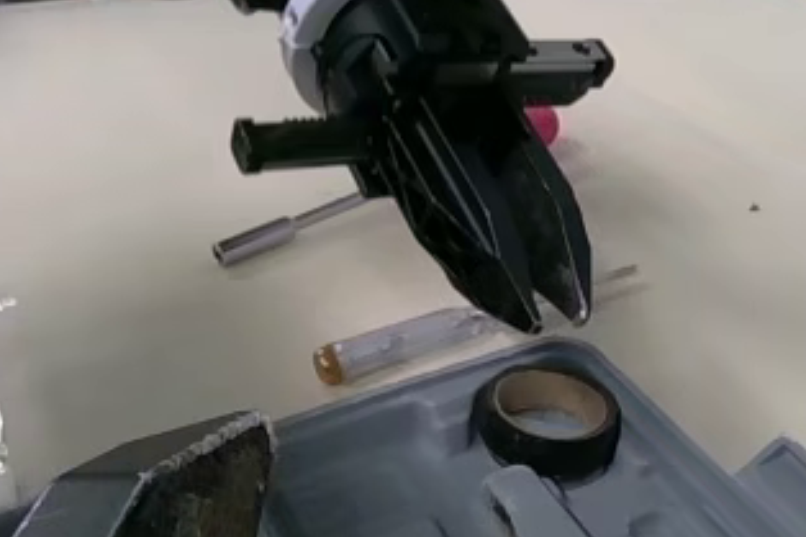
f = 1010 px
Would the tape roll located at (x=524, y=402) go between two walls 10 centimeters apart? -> Yes.
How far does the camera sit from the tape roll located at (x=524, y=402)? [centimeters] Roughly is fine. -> 29 centimeters.
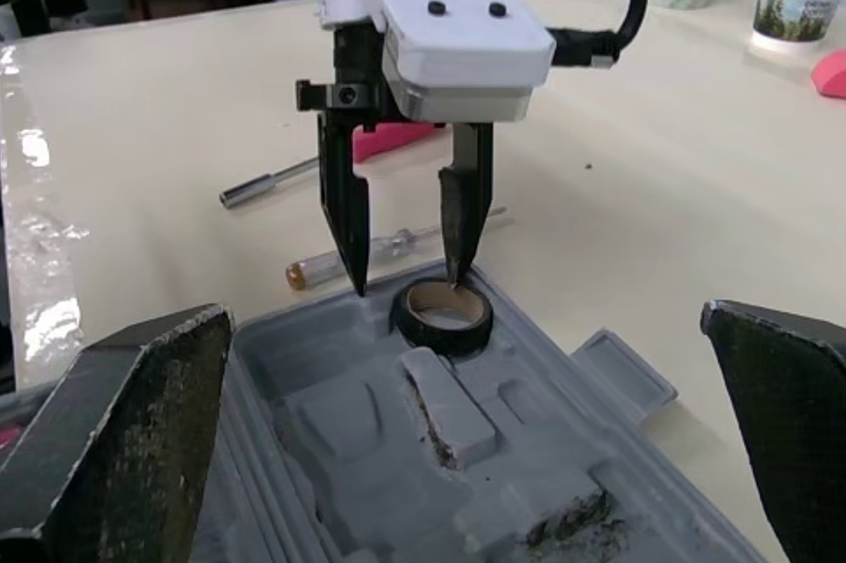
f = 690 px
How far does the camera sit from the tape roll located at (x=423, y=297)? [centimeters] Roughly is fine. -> 29 centimeters.
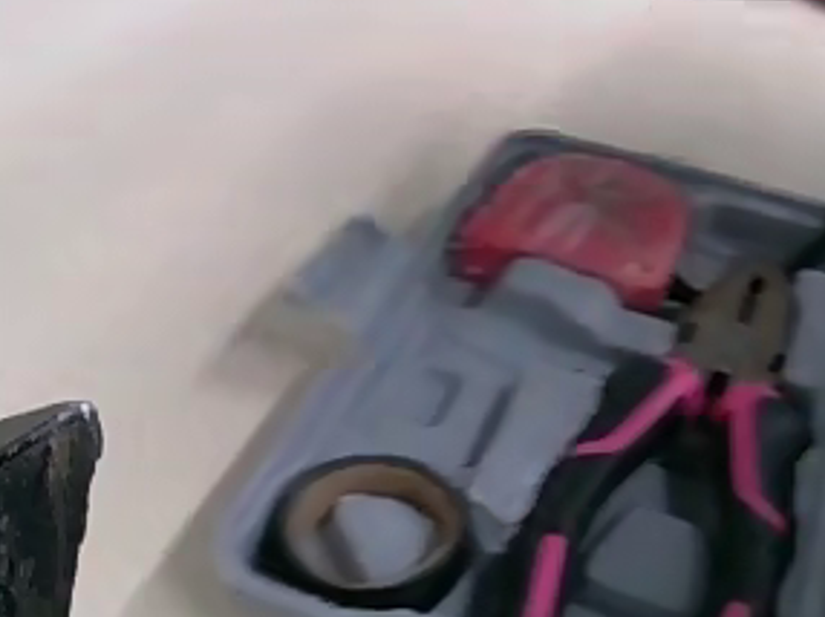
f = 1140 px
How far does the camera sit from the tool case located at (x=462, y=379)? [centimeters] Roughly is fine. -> 26 centimeters.
